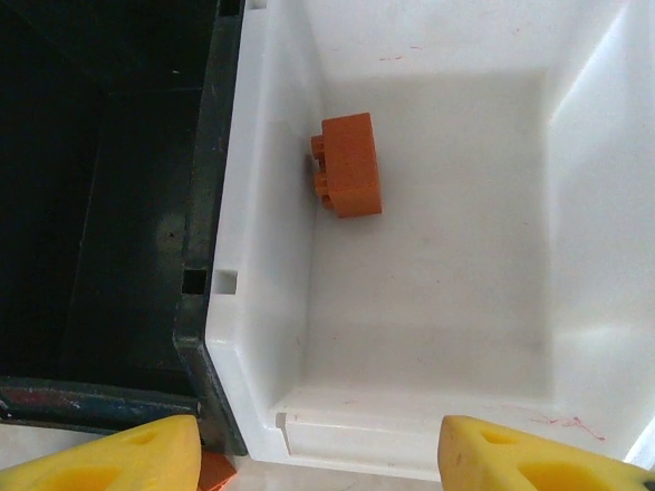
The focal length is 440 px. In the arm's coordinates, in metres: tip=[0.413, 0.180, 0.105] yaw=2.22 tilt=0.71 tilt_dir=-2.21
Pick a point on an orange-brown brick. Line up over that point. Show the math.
Orange-brown brick: at (347, 189)
Spot straight below the gripper: (353, 417)
Gap right in the picture ≈ -0.003 m
Gap up in the picture ≈ 0.081 m
Picture right, in the arm's axes = (cos(yaw), sin(yaw)) = (cos(2.22), sin(2.22)) = (-0.605, 0.797)
Picture up, in the arm's axes = (-sin(yaw), cos(yaw)) = (-0.797, -0.605)
Move = gap right · picture right + gap up · picture up = -0.003 · (-0.605, 0.797) + 0.081 · (-0.797, -0.605) = (-0.063, -0.051) m
Target = tip + move = (0.413, 0.180) + (-0.063, -0.051) = (0.350, 0.129) m
Length of the move = √((-0.063)² + (-0.051)²) = 0.081 m
Already lined up (within 0.02 m)? 0.081 ≥ 0.02, so no
